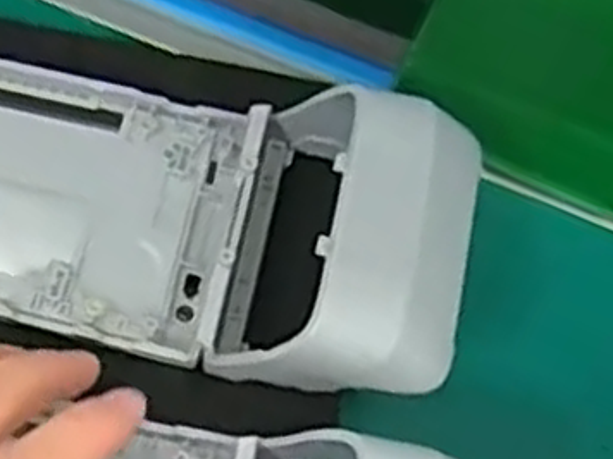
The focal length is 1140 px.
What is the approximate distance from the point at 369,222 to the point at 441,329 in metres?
0.033

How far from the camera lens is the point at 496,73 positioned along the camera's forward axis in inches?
13.34

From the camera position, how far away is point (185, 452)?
310 mm

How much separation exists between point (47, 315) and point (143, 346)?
0.029 meters

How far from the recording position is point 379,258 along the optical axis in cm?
29.7

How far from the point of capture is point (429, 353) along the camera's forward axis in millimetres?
302

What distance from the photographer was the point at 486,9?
0.323 m

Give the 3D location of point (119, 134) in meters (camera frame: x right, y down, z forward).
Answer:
(-0.057, -0.029, 0.349)

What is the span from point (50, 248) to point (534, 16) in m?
0.149

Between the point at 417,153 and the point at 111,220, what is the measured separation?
0.092m

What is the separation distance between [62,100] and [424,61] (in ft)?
0.364

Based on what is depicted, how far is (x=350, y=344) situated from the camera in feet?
0.954

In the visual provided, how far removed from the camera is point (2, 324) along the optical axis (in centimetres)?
31.8

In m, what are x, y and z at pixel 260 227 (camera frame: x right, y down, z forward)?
(-0.014, -0.001, 0.343)

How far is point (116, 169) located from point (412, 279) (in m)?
0.101

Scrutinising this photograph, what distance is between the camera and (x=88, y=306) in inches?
12.67

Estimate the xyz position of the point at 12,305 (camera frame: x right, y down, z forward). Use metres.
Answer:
(-0.084, 0.022, 0.321)

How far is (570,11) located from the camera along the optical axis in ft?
1.031
